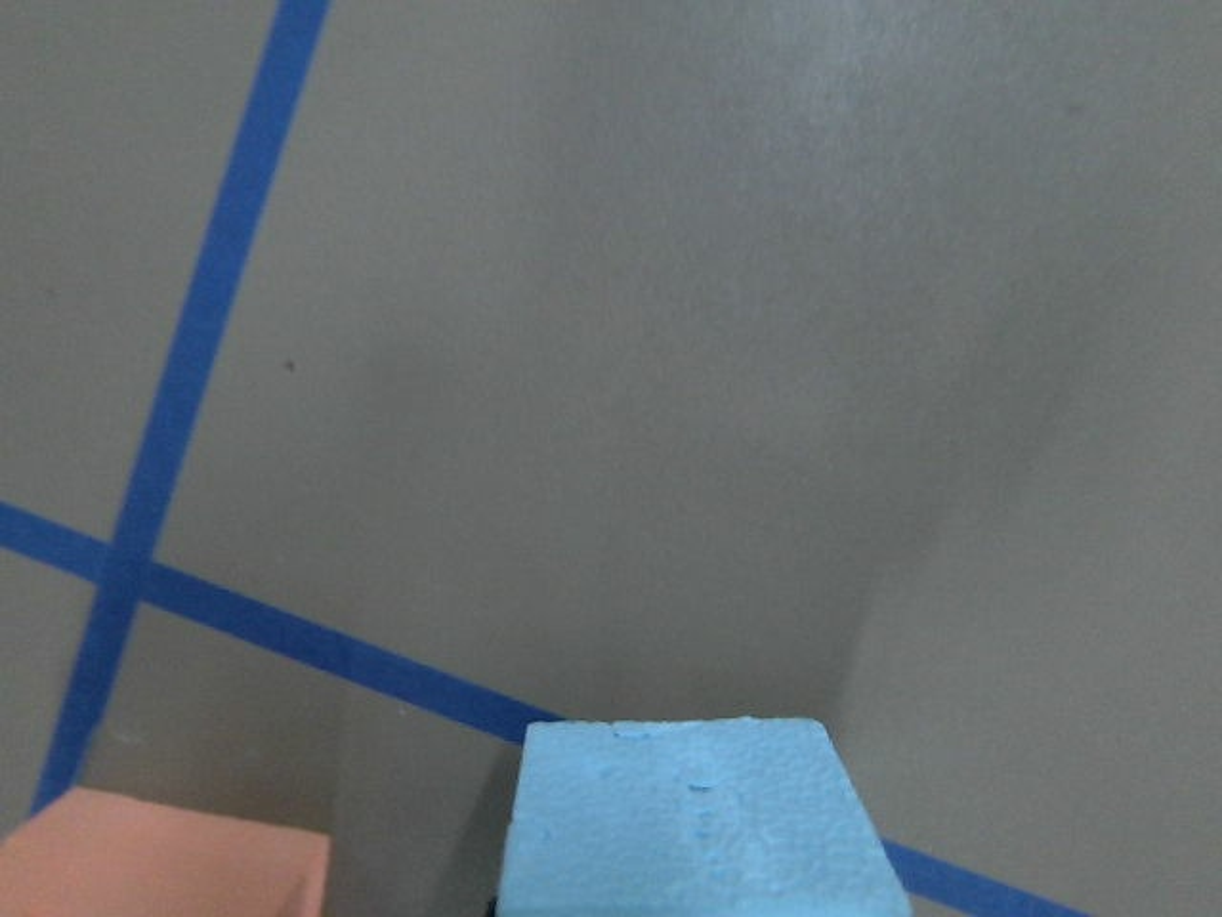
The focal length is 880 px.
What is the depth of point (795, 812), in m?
0.133
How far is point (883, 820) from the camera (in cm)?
20.3
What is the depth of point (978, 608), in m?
0.196
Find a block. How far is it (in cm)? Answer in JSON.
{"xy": [715, 816], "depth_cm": 13.3}
